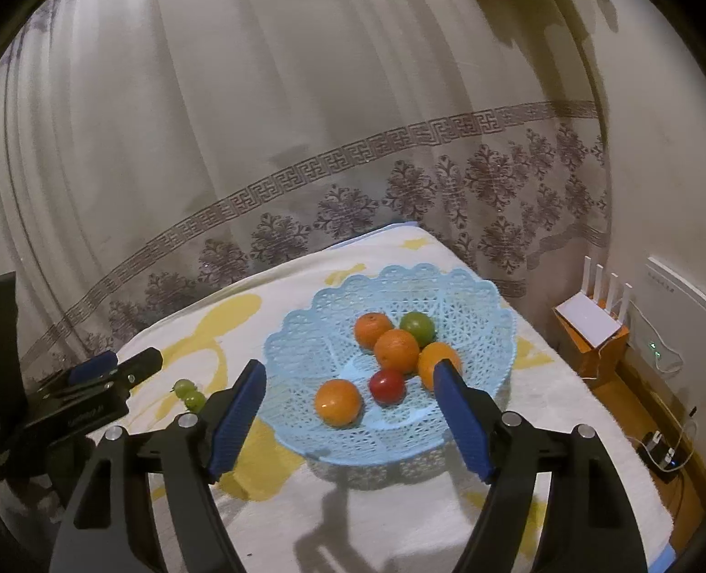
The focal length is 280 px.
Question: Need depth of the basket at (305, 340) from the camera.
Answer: Estimated at 10.9 in.

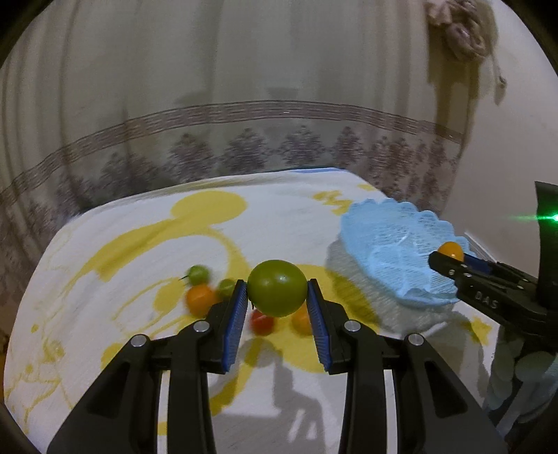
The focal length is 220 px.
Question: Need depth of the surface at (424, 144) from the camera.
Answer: Estimated at 27.6 in.

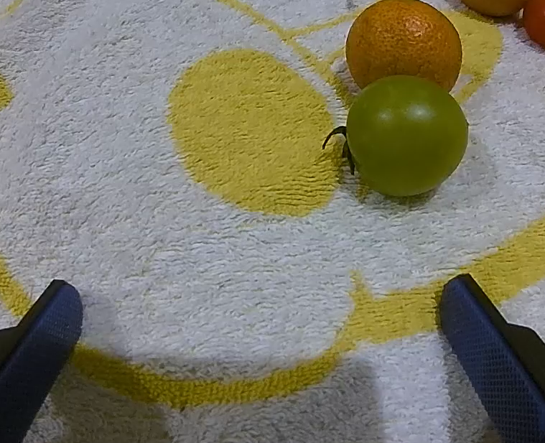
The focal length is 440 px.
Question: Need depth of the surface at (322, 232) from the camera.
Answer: Estimated at 4.9 in.

